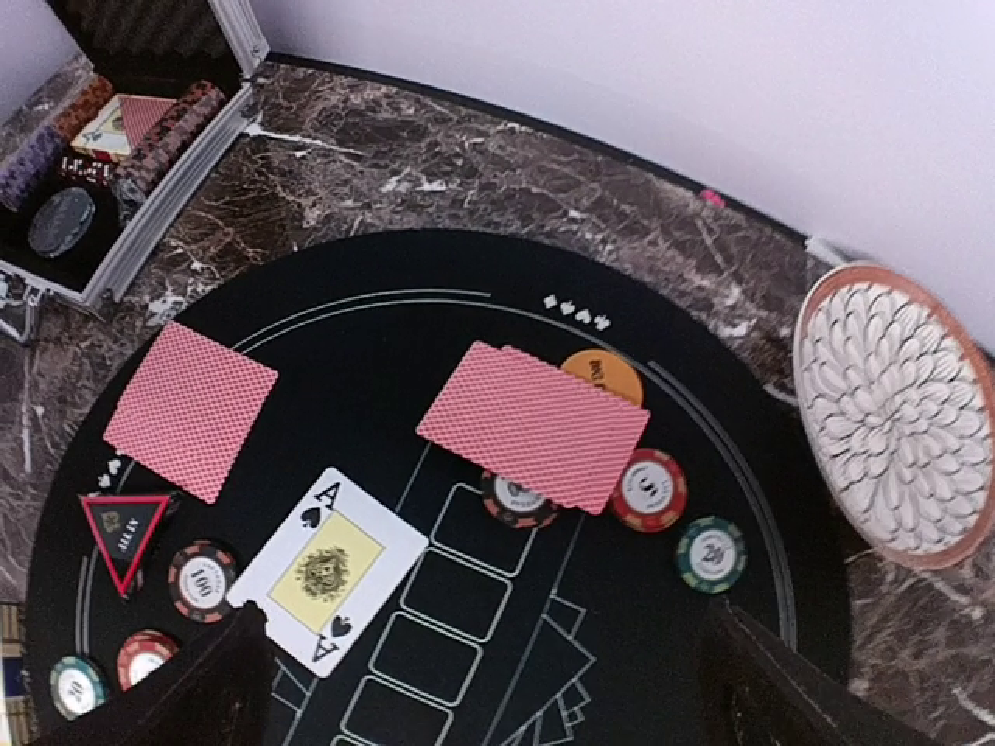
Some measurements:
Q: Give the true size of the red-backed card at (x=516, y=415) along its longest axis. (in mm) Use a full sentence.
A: The longest side of the red-backed card at (x=516, y=415) is approximately 100 millimetres.
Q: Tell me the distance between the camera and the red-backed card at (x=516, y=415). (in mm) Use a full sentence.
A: Looking through the camera, the red-backed card at (x=516, y=415) is about 270 millimetres away.
